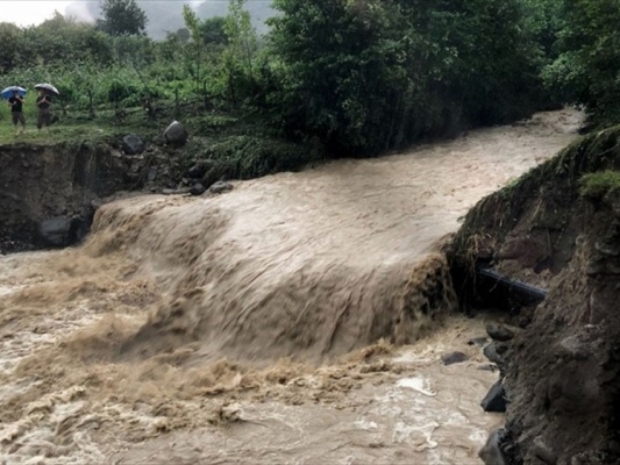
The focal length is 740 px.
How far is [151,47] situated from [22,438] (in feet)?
76.8

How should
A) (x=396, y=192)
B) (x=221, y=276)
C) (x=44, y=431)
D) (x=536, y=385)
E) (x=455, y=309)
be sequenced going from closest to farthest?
(x=536, y=385) < (x=44, y=431) < (x=455, y=309) < (x=221, y=276) < (x=396, y=192)

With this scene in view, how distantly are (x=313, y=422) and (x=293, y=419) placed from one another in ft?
0.70

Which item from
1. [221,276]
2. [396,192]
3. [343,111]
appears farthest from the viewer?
[343,111]

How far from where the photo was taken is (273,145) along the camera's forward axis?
49.6ft

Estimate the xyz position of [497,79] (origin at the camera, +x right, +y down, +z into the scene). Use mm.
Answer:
(4142, -3386, 16478)

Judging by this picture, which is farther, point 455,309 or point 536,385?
point 455,309

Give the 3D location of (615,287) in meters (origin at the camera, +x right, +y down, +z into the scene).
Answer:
(2.07, 0.37, 5.07)

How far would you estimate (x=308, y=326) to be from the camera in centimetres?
854

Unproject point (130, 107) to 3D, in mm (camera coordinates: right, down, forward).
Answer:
(-4424, -3089, 18079)

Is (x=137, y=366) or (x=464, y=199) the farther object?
(x=464, y=199)

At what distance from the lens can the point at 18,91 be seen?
1590cm

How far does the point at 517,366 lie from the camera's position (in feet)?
19.2

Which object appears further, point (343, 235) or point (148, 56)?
point (148, 56)

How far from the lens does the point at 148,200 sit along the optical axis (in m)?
14.1

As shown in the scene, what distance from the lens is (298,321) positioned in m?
8.61

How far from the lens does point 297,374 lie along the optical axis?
24.9 ft

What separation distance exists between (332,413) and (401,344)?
5.33 feet

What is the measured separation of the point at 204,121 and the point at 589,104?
835 centimetres

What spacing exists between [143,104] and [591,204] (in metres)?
13.8

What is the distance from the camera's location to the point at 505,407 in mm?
6097

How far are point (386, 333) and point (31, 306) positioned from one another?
559 centimetres

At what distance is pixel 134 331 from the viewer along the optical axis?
372 inches
